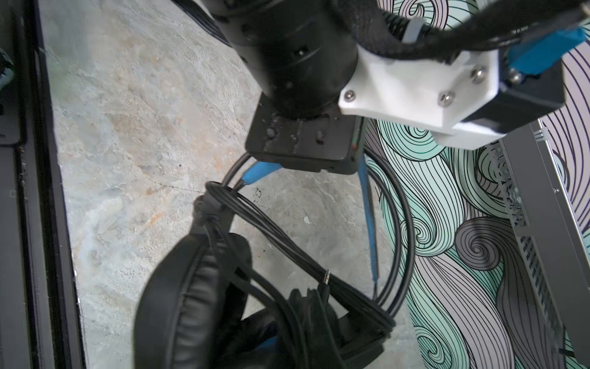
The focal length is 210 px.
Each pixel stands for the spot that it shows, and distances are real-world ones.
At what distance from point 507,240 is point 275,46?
26.00 inches

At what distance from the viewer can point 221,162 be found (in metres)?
0.428

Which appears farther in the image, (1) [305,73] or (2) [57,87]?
(2) [57,87]

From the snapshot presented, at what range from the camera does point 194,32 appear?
454 millimetres

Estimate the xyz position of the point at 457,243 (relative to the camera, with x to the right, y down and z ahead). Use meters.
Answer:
(0.419, 0.158, 0.566)

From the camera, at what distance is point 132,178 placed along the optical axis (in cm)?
33.8

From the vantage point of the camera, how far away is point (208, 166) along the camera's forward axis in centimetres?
41.1

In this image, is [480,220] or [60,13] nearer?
[60,13]

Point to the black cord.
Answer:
(297, 252)

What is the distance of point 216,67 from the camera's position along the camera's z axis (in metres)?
0.468

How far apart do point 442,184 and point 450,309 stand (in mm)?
338

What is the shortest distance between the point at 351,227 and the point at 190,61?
549 mm

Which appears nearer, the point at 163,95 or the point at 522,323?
the point at 163,95

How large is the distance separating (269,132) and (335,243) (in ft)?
1.576

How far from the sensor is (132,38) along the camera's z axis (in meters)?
0.383

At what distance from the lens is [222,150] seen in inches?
17.05

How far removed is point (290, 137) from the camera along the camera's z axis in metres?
0.120

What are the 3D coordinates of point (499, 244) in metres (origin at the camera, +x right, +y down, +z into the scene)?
(0.470, 0.141, 0.498)
